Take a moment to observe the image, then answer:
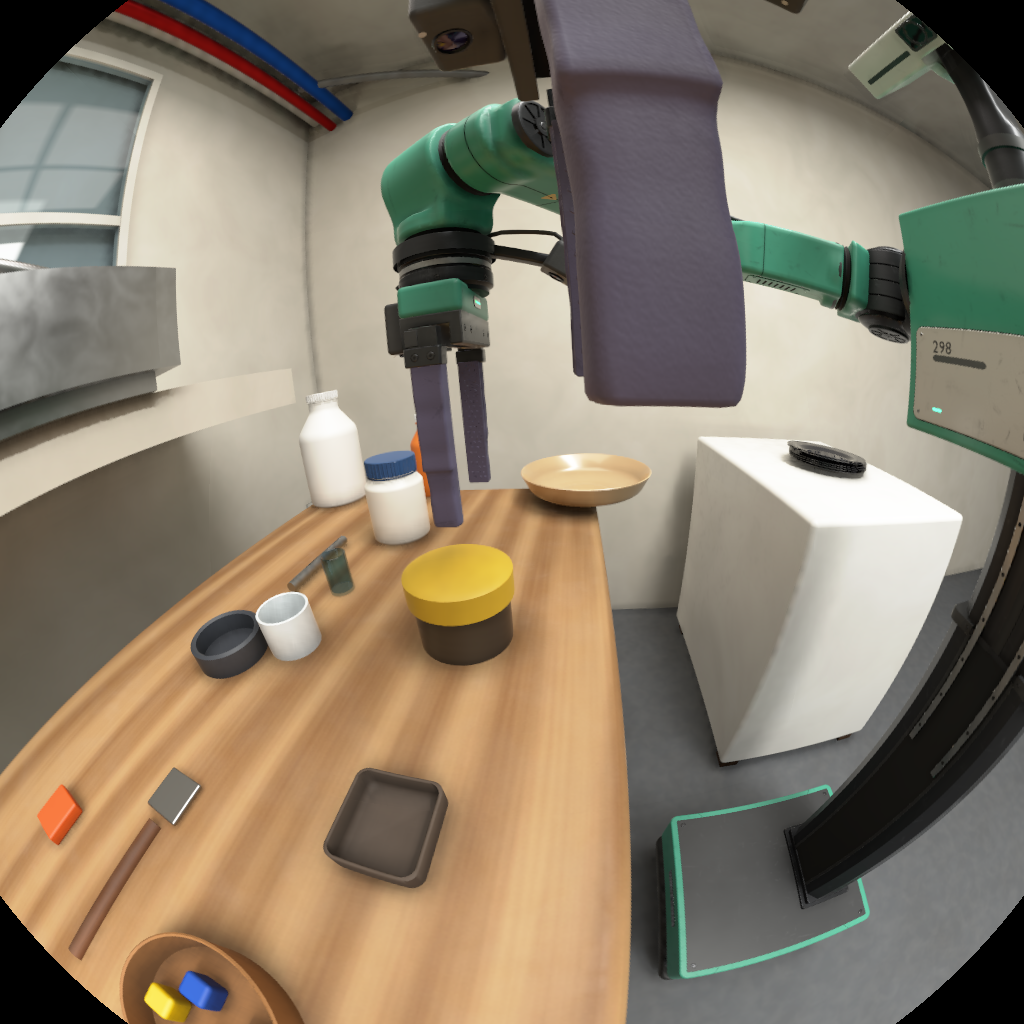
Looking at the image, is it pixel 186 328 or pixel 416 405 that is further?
pixel 186 328

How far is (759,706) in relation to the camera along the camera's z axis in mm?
753

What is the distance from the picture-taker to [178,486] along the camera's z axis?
84.5 cm

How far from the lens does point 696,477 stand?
1.31m

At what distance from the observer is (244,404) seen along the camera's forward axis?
59.1 cm

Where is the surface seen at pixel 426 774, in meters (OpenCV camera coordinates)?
(-0.064, 0.197, 0.239)

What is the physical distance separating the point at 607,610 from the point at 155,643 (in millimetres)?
620

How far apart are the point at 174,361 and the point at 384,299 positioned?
3.836 ft

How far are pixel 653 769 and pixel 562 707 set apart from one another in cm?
98.5

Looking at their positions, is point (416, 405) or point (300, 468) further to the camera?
point (300, 468)

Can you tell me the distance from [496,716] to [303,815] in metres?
0.18

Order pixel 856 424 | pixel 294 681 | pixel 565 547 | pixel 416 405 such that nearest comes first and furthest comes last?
pixel 416 405
pixel 294 681
pixel 565 547
pixel 856 424

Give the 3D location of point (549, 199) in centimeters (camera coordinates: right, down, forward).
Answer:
(2.6, -21.5, 20.4)

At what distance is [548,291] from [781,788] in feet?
6.15

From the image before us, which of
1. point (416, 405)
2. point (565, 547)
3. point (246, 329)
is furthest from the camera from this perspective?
point (246, 329)

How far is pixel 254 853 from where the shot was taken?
151 mm

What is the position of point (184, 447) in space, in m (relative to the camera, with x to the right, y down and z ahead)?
(-0.992, -0.195, 0.861)

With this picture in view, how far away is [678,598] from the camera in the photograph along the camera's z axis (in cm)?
168.8

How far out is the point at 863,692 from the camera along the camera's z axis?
0.71 m

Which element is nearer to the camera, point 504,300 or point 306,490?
point 504,300

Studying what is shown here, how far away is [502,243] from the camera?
4.010 feet

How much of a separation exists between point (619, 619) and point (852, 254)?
1651 mm

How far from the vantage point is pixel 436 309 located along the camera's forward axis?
197mm
